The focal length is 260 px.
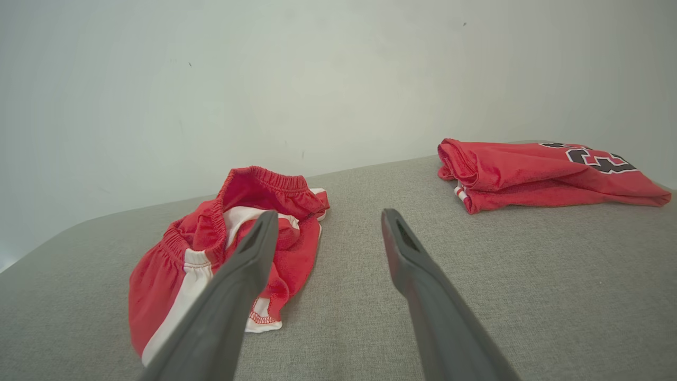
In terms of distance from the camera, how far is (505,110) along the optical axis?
567 millimetres

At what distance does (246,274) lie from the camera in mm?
78

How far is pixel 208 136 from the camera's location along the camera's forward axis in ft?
2.05

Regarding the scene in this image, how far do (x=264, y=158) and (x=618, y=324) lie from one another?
2.113 ft

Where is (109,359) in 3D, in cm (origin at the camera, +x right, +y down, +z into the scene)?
(-20.5, 13.4, 21.9)

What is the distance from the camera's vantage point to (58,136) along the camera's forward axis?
0.64 meters

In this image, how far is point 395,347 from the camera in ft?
0.60

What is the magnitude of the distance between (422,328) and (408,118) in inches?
23.01

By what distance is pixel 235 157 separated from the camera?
25.48 inches

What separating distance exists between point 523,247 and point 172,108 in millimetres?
720

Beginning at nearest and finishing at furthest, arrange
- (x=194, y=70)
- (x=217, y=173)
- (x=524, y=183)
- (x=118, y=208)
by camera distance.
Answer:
1. (x=524, y=183)
2. (x=194, y=70)
3. (x=217, y=173)
4. (x=118, y=208)

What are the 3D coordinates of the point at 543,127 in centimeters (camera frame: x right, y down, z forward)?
(47.1, -18.6, 57.9)

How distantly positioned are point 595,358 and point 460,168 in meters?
0.22

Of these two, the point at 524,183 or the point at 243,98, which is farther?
the point at 243,98

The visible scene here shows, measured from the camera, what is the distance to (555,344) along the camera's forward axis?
0.534 feet

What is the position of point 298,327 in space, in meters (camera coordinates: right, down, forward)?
(-0.033, 0.096, 0.209)

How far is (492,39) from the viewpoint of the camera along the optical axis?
0.51 meters

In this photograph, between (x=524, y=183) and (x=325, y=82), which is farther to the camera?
(x=325, y=82)

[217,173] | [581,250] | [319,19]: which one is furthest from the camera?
[217,173]

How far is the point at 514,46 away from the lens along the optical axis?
20.12 inches

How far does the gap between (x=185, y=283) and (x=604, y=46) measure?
2.738 ft

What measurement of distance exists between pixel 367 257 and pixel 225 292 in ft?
0.65

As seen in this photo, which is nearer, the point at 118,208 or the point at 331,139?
the point at 331,139
